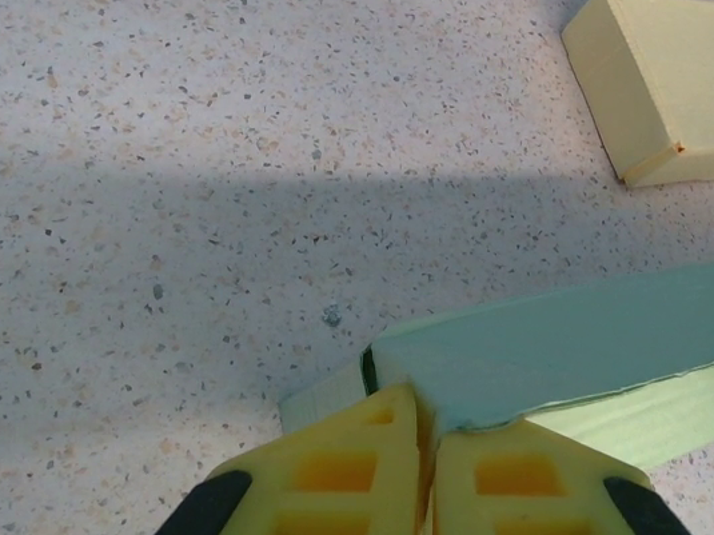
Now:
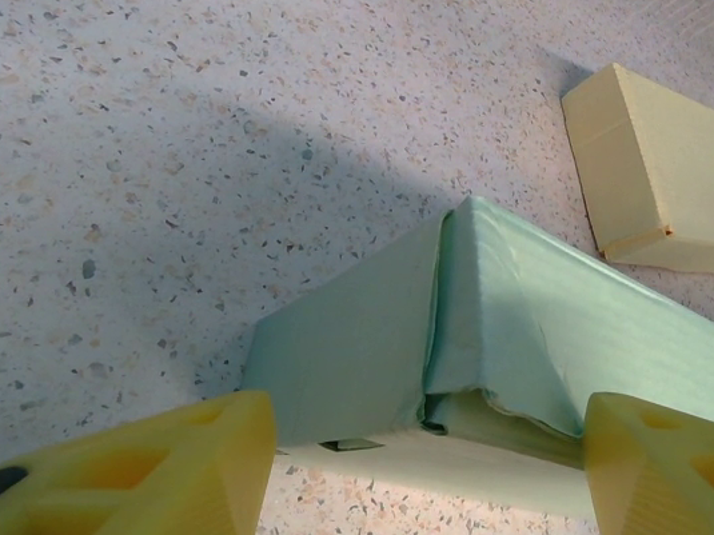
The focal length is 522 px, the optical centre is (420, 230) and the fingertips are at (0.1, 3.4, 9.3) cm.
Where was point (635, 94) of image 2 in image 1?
[631, 14]
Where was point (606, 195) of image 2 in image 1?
[617, 123]
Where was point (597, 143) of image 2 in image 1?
[600, 73]
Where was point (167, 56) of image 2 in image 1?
[181, 100]
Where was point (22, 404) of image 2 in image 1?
[133, 401]
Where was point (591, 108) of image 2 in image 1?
[590, 39]
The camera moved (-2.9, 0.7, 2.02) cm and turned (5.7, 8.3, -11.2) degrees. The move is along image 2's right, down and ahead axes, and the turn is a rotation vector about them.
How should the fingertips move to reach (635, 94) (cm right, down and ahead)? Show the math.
Match in image 1: (631, 14)
Lens distortion: small
Without the rotation = (631, 14) rotated by (-5.7, -8.3, 11.2) degrees = (572, 115)
Disparity in x = 572 - 635 = -63 px
Pixels from centre = 572 - 420 = 152 px
Depth = (focal length · move right - pixels from centre · move ahead) / disparity = (522 · (-2.9) - 152 · 2.02) / (-63) = (-1513.8 - 307.04) / (-63) = -1820.84 / (-63) = 28.9 cm
Right of the camera = (x - centre x) · depth / focal length = (635 - 420) · 28.9 / 522 = 11.9 cm
Down from the camera = (y - centre y) · depth / focal length = (94 - 230) · 28.9 / 522 = -7.5 cm
Offset = (right, down, depth) - fingertips = (11.9, -7.5, 28.9) - (0.1, 3.4, 9.3) = (11.8, -10.9, 19.6) cm
Between the fingers? no
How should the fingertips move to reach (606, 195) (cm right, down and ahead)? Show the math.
Match in image 1: (617, 123)
Lens distortion: small
Without the rotation = (617, 123) rotated by (-5.7, -8.3, 11.2) degrees = (544, 210)
Disparity in x = 544 - 606 = -62 px
Pixels from centre = 544 - 420 = 124 px
Depth = (focal length · move right - pixels from centre · move ahead) / disparity = (522 · (-2.9) - 124 · 2.02) / (-62) = (-1513.8 - 250.48) / (-62) = -1764.28 / (-62) = 28.5 cm
Right of the camera = (x - centre x) · depth / focal length = (606 - 420) · 28.5 / 522 = 10.2 cm
Down from the camera = (y - centre y) · depth / focal length = (195 - 230) · 28.5 / 522 = -1.9 cm
Offset = (right, down, depth) - fingertips = (10.2, -1.9, 28.5) - (0.1, 3.4, 9.3) = (10.1, -5.3, 19.2) cm
Between the fingers? no
